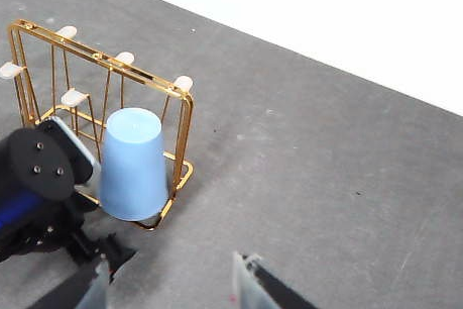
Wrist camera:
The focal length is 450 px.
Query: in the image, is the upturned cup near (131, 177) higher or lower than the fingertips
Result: higher
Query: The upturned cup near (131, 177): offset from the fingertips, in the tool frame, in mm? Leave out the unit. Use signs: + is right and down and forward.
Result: [-50, 96, 323]
